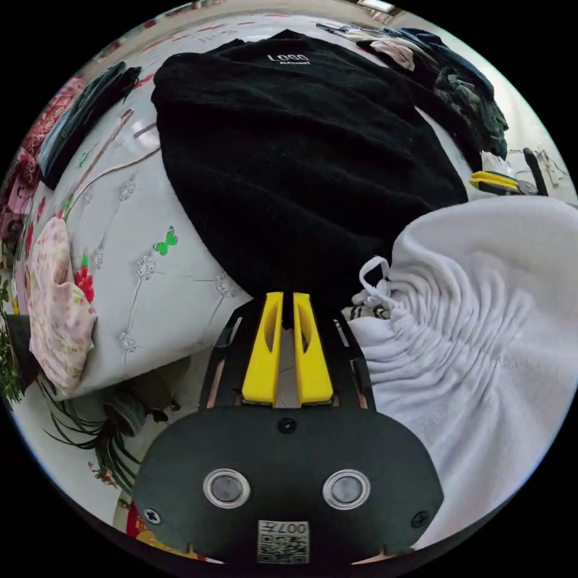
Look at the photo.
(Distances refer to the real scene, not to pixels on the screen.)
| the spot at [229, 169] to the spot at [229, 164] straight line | 1.1 centimeters |
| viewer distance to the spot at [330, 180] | 23.2 centimeters |
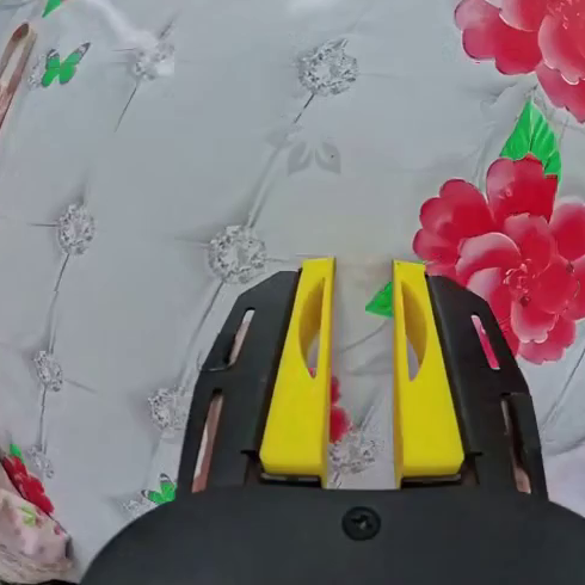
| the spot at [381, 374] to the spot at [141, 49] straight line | 36.3 centimeters |
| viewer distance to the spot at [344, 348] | 26.4 centimeters |
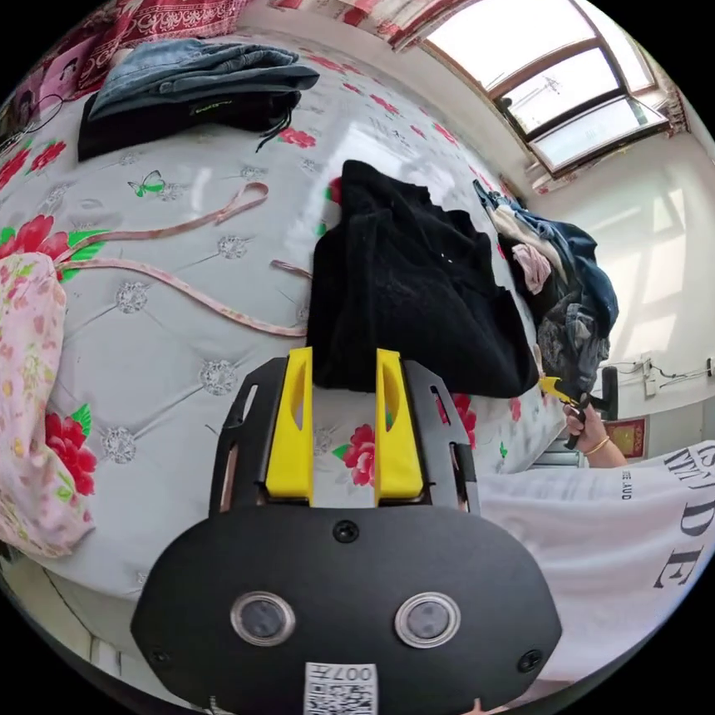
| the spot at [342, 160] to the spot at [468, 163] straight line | 149.0 centimeters |
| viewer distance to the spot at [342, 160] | 49.2 centimeters |
